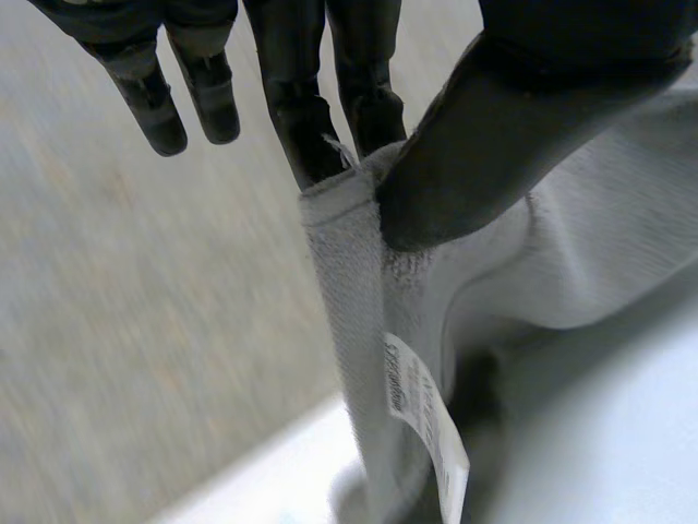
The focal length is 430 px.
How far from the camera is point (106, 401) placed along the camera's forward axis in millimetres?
528

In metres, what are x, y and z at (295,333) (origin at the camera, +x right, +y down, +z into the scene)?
(-0.080, 0.098, 0.619)

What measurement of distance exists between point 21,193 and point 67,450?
12.37 inches

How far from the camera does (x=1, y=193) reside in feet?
1.66

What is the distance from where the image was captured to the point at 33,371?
50.4cm

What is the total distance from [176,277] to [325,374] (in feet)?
0.82

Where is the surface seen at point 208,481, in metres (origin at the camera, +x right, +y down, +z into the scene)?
(-0.188, 0.287, 0.564)

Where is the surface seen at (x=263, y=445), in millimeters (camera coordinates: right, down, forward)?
(-121, 251, 593)

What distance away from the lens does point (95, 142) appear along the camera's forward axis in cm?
54.3

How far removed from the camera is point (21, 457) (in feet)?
1.62

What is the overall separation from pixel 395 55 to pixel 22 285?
2.072 ft

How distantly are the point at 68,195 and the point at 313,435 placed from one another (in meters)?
0.43

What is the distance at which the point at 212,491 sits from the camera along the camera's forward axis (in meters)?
0.55

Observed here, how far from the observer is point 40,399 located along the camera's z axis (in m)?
0.51

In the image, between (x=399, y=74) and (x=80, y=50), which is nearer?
(x=80, y=50)

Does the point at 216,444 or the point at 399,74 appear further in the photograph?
the point at 399,74

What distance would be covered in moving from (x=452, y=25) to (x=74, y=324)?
2.483 ft

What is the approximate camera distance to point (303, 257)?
0.63 metres

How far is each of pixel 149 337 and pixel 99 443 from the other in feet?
0.46

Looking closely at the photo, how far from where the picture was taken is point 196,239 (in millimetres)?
580
